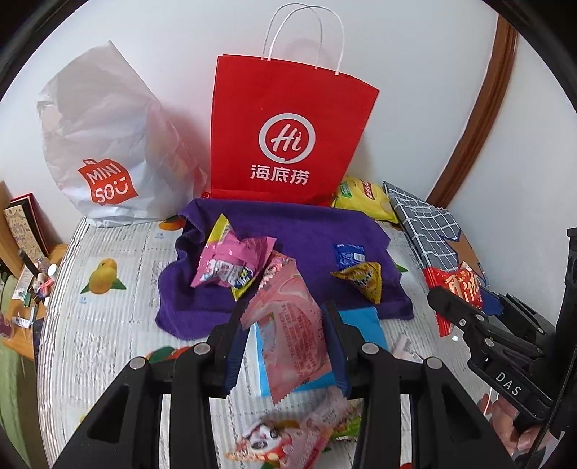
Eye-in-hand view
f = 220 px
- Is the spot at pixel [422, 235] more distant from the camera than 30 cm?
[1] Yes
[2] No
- 1
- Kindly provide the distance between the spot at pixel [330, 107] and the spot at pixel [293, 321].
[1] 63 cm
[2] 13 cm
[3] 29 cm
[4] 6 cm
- 3
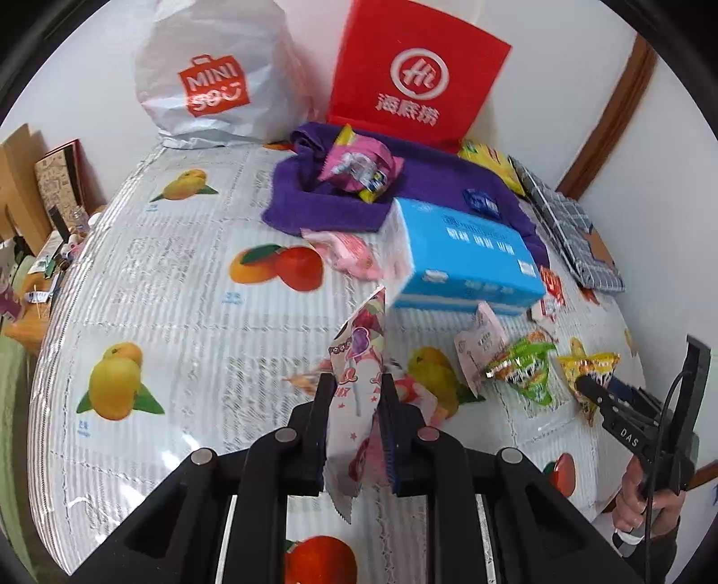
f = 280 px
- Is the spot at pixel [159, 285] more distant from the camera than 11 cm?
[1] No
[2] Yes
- 2
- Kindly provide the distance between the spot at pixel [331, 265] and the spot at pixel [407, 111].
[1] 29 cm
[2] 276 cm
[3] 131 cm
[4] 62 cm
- 1
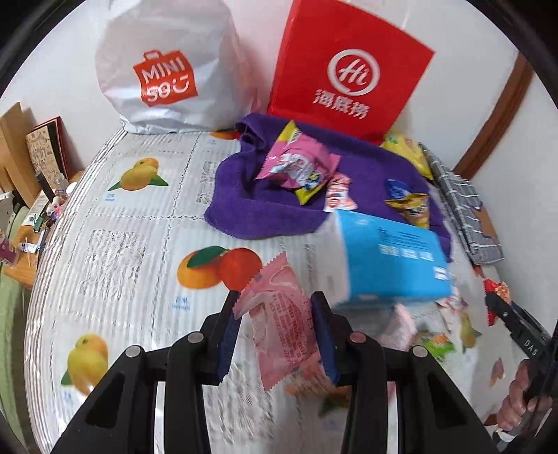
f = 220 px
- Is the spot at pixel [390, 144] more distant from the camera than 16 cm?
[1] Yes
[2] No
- 1
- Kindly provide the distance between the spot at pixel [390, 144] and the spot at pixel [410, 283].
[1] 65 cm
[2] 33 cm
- 2
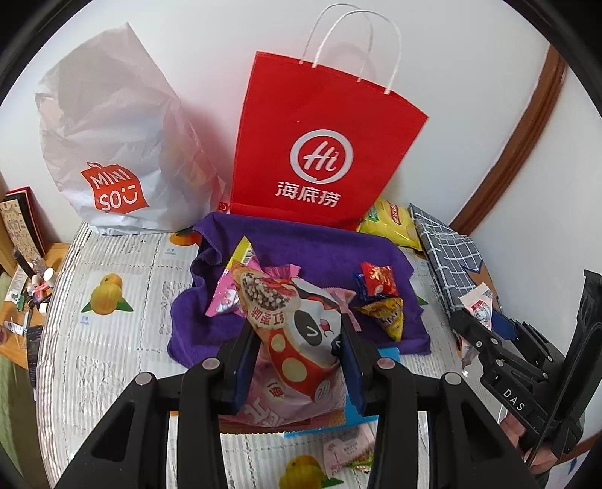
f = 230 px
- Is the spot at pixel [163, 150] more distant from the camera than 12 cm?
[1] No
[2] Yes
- 2
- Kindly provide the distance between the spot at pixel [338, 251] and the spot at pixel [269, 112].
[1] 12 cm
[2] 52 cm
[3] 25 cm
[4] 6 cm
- 3
